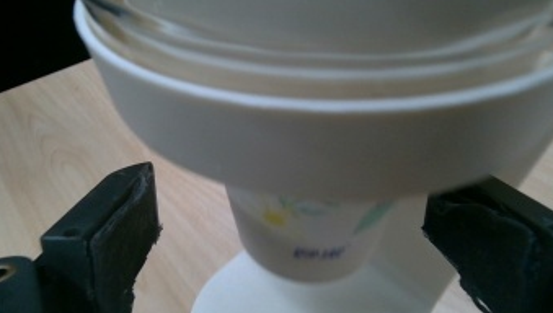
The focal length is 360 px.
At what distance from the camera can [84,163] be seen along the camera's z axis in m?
0.299

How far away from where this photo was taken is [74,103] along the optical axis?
365 millimetres

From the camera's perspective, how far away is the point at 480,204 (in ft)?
0.258

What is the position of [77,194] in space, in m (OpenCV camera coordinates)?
(-0.158, 0.031, 0.274)

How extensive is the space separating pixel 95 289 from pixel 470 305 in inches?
8.58

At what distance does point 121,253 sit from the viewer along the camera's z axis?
0.236ft

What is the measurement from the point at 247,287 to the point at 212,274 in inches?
1.15

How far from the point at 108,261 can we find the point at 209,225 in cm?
18.8

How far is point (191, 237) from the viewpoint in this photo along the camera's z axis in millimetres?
246

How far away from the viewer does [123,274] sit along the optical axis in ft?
0.240

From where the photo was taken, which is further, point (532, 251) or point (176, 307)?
point (176, 307)

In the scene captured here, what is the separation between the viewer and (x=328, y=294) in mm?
204

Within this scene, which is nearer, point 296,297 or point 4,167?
point 296,297

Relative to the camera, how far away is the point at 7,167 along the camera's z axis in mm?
296

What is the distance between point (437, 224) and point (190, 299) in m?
0.171

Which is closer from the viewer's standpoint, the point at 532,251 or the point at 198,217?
the point at 532,251

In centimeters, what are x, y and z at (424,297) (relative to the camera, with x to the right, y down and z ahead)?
(8.0, 7.7, 19.6)

